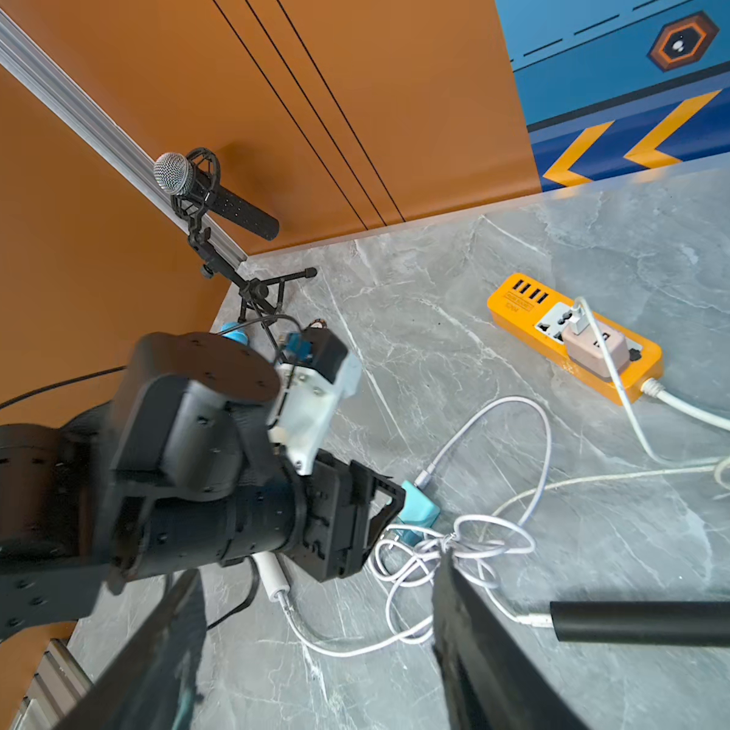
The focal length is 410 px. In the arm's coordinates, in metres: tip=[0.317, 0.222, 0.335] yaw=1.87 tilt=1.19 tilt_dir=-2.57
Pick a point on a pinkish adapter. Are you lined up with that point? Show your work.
Pinkish adapter: at (596, 344)
Going straight down, the gripper lands at: (566, 659)
Gap right in the picture: about 0.094 m
Gap up in the picture: about 0.187 m
Picture right, in the arm's axes = (cos(yaw), sin(yaw)) = (cos(1.87), sin(1.87)) = (-0.295, 0.956)
Picture up, in the arm's axes = (-sin(yaw), cos(yaw)) = (-0.956, -0.295)
Move = gap right * picture right + gap up * picture up = 0.094 * (-0.295, 0.956) + 0.187 * (-0.956, -0.295) = (-0.207, 0.035) m
Goal = tip + move = (0.317, 0.222) + (-0.207, 0.035) = (0.110, 0.257) m
Length of the move = sqrt((-0.207)^2 + 0.035^2) = 0.210 m
Lined up (within 0.02 m)? 0.210 >= 0.02, so no
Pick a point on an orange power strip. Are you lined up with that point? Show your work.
Orange power strip: at (507, 309)
Going straight down, the gripper lands at: (566, 659)
Gap right in the picture: about 0.039 m (measured parallel to the ground, though from here the point appears left of the landing spot)
Gap up in the picture: about 0.283 m
Picture right, in the arm's axes = (cos(yaw), sin(yaw)) = (cos(1.87), sin(1.87)) = (-0.295, 0.956)
Picture up, in the arm's axes = (-sin(yaw), cos(yaw)) = (-0.956, -0.295)
Move = gap right * picture right + gap up * picture up = 0.039 * (-0.295, 0.956) + 0.283 * (-0.956, -0.295) = (-0.282, -0.046) m
Goal = tip + move = (0.317, 0.222) + (-0.282, -0.046) = (0.035, 0.176) m
Length of the move = sqrt((-0.282)^2 + (-0.046)^2) = 0.286 m
Lined up (within 0.02 m)? 0.286 >= 0.02, so no
